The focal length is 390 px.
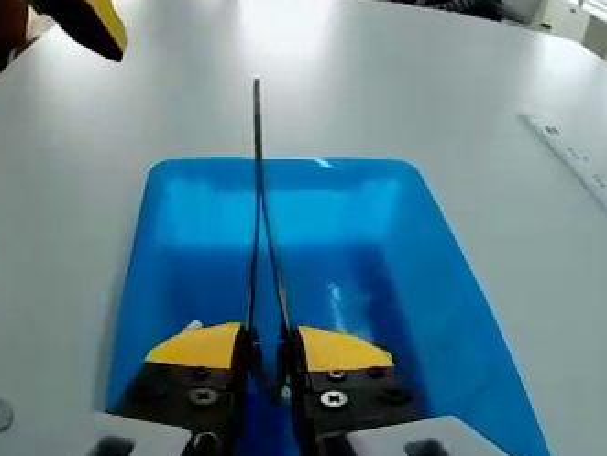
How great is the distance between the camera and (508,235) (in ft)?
0.753

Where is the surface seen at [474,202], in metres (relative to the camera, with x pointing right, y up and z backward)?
(0.118, 0.014, -0.249)

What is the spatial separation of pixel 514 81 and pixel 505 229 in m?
0.318

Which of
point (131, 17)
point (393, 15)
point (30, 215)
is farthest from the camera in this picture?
point (393, 15)

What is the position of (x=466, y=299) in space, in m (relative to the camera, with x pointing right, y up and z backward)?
(0.060, -0.028, -0.133)

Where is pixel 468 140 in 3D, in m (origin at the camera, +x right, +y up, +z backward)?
(0.144, 0.070, -0.308)

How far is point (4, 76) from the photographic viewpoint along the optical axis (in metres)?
0.301

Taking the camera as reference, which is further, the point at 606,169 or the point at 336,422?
the point at 606,169

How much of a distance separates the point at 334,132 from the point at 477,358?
8.24 inches

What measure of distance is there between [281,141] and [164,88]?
12.9 centimetres

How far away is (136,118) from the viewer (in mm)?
273

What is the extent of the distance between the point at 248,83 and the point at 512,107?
0.291 meters

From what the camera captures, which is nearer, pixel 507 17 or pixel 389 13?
pixel 389 13

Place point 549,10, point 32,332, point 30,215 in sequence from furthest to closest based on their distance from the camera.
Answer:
point 549,10, point 30,215, point 32,332

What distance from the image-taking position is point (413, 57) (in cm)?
43.6

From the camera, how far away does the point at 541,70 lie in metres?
0.497

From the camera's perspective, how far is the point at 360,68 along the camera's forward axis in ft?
1.269

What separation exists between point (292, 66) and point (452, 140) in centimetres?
17.9

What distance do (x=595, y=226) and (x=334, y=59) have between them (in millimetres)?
316

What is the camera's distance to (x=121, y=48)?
6.19 inches

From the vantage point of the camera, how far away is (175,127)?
26.9cm

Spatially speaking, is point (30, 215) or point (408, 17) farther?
point (408, 17)

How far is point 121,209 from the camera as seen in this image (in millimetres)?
205
